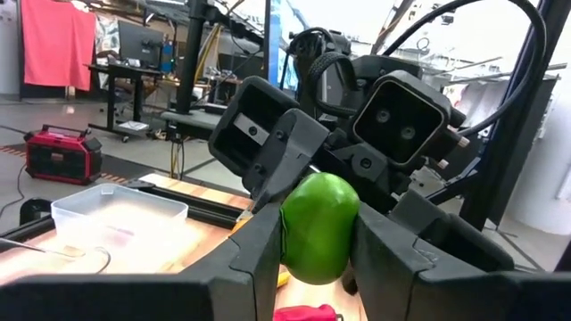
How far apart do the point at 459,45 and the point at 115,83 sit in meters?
4.735

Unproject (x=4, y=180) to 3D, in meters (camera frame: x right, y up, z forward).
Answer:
(-2.240, -0.138, 2.263)

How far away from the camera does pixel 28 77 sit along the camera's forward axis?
3959 millimetres

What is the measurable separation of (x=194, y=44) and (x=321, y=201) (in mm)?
1030

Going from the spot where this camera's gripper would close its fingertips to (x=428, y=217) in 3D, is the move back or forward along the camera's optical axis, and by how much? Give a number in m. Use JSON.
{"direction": "forward", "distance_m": 0.037}

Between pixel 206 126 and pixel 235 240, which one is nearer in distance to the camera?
pixel 235 240

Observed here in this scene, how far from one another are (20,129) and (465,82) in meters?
5.548

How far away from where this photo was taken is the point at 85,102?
498.2cm

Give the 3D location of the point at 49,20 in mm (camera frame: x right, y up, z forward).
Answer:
(-3247, 1936, 3891)

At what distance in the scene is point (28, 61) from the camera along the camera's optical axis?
12.848 feet

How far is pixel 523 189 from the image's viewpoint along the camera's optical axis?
3595 millimetres

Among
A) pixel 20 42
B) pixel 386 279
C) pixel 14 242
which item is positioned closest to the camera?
pixel 386 279

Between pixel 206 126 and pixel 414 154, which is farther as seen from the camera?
pixel 206 126

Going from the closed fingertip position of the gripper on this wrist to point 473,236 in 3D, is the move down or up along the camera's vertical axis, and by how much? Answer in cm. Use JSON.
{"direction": "down", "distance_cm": 1.9}

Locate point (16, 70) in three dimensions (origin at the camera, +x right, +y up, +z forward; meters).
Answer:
(-3.956, 1.344, 4.169)

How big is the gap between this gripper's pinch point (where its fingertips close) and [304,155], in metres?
0.048

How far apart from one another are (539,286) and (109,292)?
5.3cm

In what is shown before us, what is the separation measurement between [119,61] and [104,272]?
394.1 cm

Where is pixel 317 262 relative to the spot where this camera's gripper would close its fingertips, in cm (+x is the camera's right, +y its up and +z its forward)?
(-0.1, -1.3, -1.7)

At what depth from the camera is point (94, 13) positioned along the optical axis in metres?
3.907

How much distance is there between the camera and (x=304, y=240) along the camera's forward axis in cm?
9.3

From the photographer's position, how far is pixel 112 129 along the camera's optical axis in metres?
3.676

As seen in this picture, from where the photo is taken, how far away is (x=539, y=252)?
293.3cm

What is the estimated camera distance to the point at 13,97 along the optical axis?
4188mm

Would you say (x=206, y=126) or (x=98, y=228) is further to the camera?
(x=206, y=126)

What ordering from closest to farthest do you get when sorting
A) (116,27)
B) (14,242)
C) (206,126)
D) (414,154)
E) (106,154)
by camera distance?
1. (414,154)
2. (14,242)
3. (206,126)
4. (106,154)
5. (116,27)

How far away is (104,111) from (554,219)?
6345 mm
